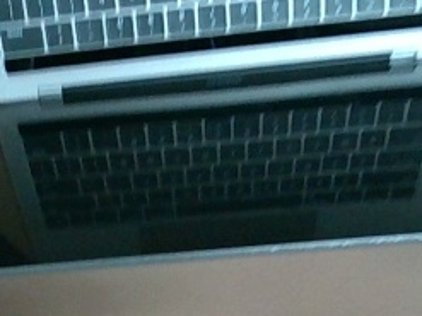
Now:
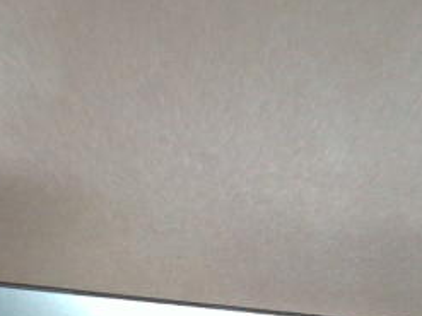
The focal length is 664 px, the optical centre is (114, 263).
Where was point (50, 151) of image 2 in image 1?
out of view
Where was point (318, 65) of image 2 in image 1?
out of view
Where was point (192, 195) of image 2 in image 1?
out of view
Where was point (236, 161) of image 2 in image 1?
out of view
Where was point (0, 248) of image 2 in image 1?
out of view
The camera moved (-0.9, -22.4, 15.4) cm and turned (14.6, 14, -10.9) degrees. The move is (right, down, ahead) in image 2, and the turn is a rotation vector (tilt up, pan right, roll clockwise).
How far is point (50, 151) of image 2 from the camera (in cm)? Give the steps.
Same point in image 1: out of view, so can't triangulate
Depth by eye ≈ 24.7 cm
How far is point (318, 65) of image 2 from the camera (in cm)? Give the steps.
Same point in image 1: out of view, so can't triangulate
Depth by eye ≈ 25.6 cm
